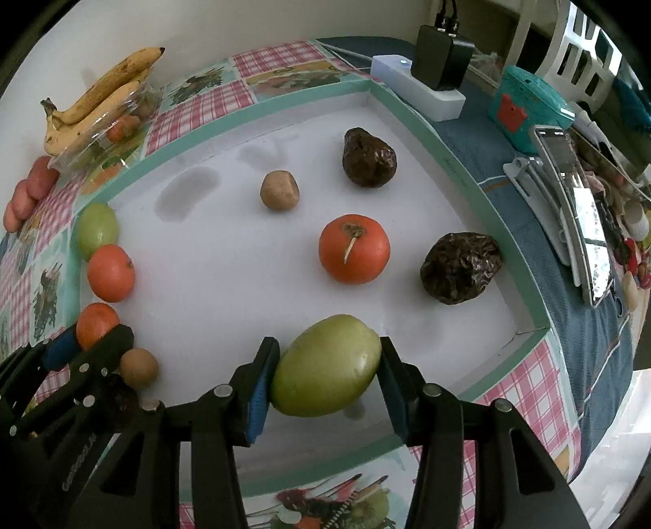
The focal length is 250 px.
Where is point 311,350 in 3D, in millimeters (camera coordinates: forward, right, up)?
(89, -5, -26)

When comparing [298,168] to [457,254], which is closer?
[457,254]

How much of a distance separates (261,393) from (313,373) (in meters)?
0.020

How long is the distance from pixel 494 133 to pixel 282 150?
0.230 metres

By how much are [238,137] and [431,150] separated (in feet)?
0.491

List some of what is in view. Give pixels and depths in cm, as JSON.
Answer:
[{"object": "tomato", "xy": [354, 248], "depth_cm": 11.1}, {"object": "larger green fruit", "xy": [326, 364], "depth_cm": 8.6}, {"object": "small brown round fruit", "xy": [280, 190], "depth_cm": 13.6}]

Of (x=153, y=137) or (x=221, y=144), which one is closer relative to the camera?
(x=221, y=144)

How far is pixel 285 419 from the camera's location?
0.116 m

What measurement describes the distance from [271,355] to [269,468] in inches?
2.95

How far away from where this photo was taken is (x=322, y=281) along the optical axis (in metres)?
0.139

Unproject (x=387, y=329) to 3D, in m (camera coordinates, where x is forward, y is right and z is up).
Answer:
(0.130, 0.034, -0.027)

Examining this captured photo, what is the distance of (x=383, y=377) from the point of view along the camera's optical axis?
96 mm

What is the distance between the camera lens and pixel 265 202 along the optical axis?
14.4 centimetres

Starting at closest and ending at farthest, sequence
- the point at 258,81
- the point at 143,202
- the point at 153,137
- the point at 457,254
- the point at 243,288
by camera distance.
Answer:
1. the point at 457,254
2. the point at 243,288
3. the point at 143,202
4. the point at 153,137
5. the point at 258,81

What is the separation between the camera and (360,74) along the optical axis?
8.49 inches

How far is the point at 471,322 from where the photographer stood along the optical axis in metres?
0.129

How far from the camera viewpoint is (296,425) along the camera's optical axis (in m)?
0.115

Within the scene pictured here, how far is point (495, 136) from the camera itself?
0.191 metres
